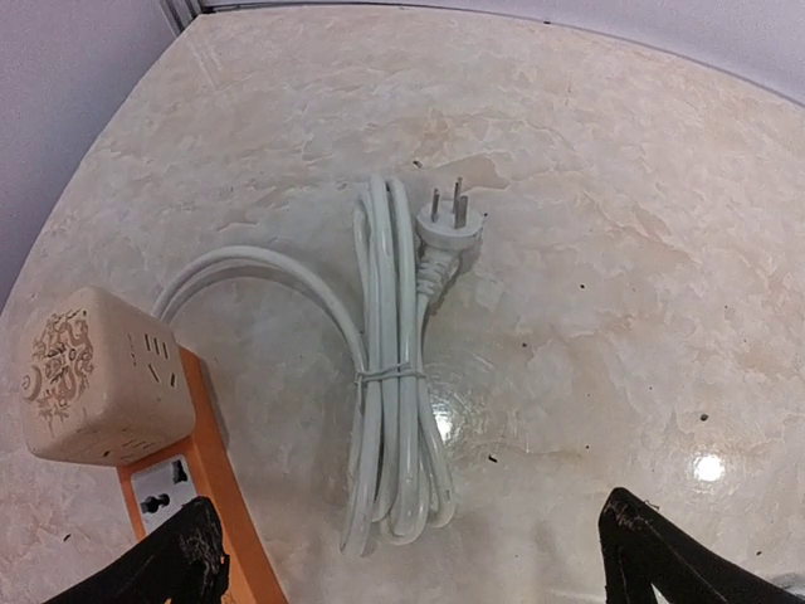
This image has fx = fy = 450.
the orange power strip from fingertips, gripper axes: Left 6.6 centimetres, down 8.9 centimetres, forward 2.8 centimetres
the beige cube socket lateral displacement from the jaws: Left 10.0 centimetres
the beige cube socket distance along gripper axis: 3.5 centimetres
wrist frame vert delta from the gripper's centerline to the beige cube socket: Up 0.3 centimetres
